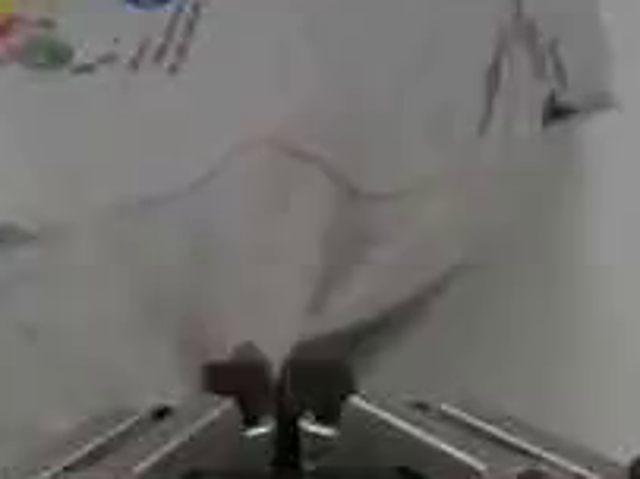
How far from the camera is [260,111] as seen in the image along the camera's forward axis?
41.1cm

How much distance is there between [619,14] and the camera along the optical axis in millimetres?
487

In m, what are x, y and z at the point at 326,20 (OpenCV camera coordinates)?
(0.002, -0.102, 0.481)

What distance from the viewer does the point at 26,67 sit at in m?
0.450

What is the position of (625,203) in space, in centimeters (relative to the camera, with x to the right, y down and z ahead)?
(10.2, -1.3, 35.8)

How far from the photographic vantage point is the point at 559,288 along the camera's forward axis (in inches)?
12.68

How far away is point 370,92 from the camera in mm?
421

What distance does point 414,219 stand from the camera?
0.344 m

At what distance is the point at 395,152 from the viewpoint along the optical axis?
385mm

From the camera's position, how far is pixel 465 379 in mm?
291

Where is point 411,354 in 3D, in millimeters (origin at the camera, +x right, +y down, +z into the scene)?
(25, 32, 299)

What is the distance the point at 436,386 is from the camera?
0.289m

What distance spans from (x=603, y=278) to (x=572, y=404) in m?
0.057
